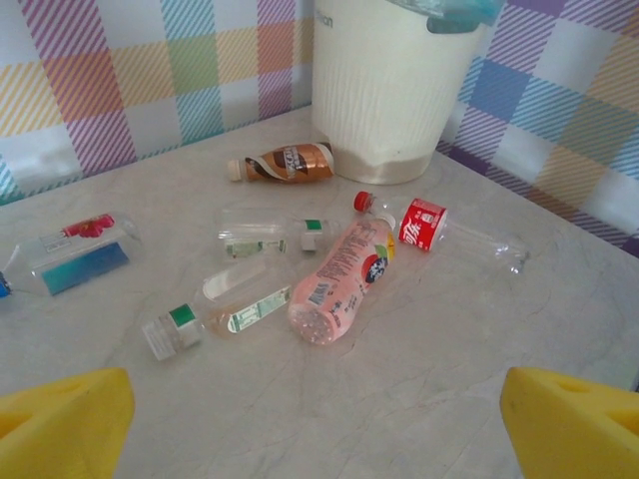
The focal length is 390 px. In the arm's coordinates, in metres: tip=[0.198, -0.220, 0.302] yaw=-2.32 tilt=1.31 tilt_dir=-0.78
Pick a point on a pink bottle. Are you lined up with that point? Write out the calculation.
Pink bottle: at (344, 279)
Spot straight below the gripper: below the picture
Offset right in the picture ~ 0.055 m
Offset up in the picture ~ 0.241 m
Picture right, in the arm's axes = (cos(yaw), sin(yaw)) = (cos(-2.32), sin(-2.32)) = (-0.681, -0.732)
Picture up, in the arm's axes = (-sin(yaw), cos(yaw)) = (0.732, -0.681)
Move = offset right * picture right + offset up * picture up = 0.055 * (-0.681, -0.732) + 0.241 * (0.732, -0.681) = (0.139, -0.204) m
Goal = tip + move = (0.198, -0.220) + (0.139, -0.204) = (0.337, -0.424) m
Distance to move = sqrt(0.139**2 + (-0.204)**2) = 0.247 m
Lined up (within 0.02 m)? 0.247 >= 0.02, so no
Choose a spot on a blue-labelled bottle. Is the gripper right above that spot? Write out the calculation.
Blue-labelled bottle: at (75, 254)
Spot straight below the gripper: below the picture
Offset right in the picture ~ -0.244 m
Offset up in the picture ~ 0.271 m
Picture right, in the arm's axes = (cos(yaw), sin(yaw)) = (cos(-2.32), sin(-2.32)) = (-0.681, -0.732)
Picture up, in the arm's axes = (-sin(yaw), cos(yaw)) = (0.732, -0.681)
Move = offset right * picture right + offset up * picture up = -0.244 * (-0.681, -0.732) + 0.271 * (0.732, -0.681) = (0.365, -0.006) m
Goal = tip + move = (0.198, -0.220) + (0.365, -0.006) = (0.563, -0.226) m
Distance to move = sqrt(0.365**2 + (-0.006)**2) = 0.365 m
Lined up (within 0.02 m)? 0.365 >= 0.02, so no
